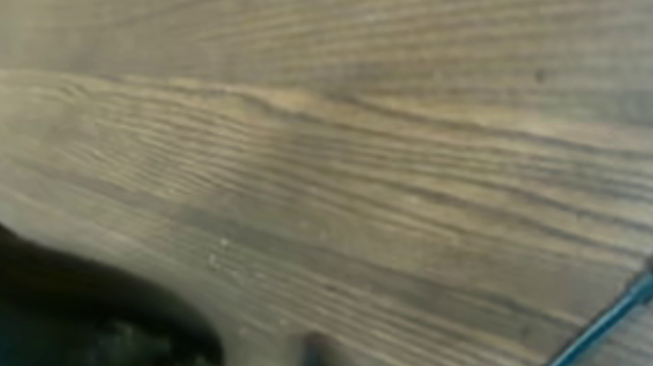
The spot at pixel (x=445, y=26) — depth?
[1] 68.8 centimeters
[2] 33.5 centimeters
[2]
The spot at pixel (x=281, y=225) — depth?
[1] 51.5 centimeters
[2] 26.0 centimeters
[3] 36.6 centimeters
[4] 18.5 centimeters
[3]
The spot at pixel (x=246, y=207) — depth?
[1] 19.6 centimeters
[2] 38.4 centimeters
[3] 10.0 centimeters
[2]
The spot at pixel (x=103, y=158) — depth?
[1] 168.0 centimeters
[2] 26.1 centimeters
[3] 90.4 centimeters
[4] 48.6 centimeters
[4]
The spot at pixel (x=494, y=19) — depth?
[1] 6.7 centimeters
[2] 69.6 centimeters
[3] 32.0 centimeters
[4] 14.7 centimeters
[3]
